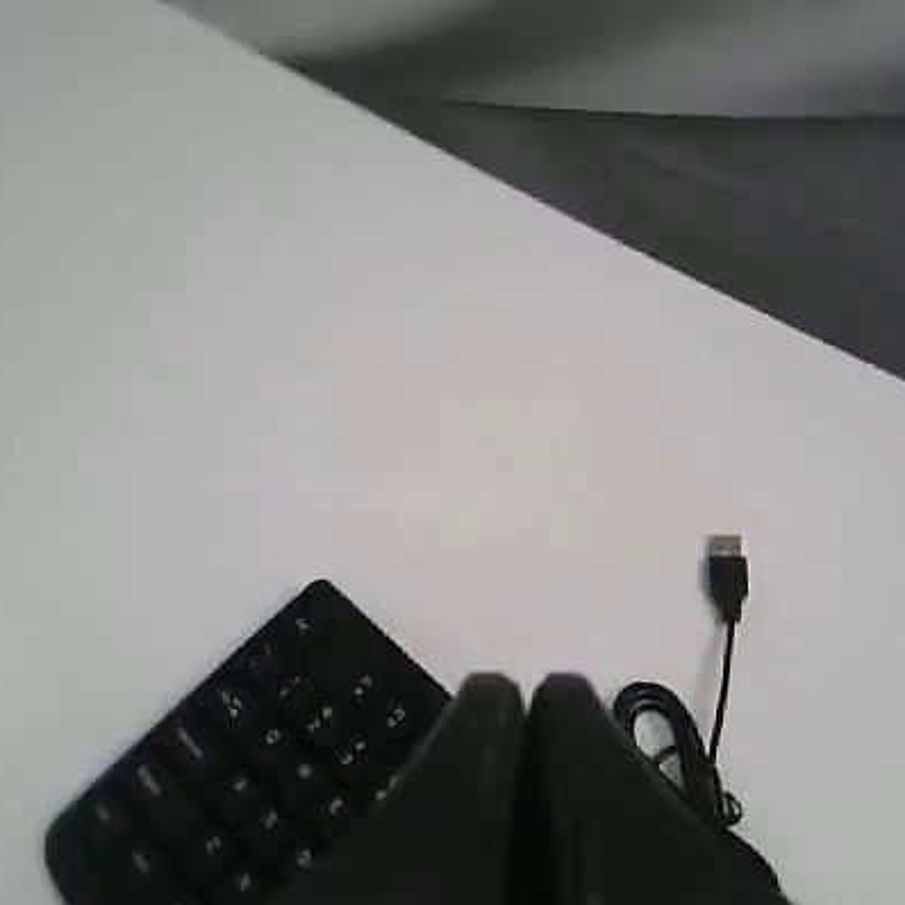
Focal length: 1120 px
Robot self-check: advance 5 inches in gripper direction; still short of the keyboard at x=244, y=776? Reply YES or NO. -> YES
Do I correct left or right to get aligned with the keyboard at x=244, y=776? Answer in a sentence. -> To line up with the keyboard at x=244, y=776, the gripper must shift left.
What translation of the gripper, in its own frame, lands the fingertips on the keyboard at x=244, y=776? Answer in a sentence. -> Go 3.7 inches to the left, 6.3 inches down and 9.6 inches forward.
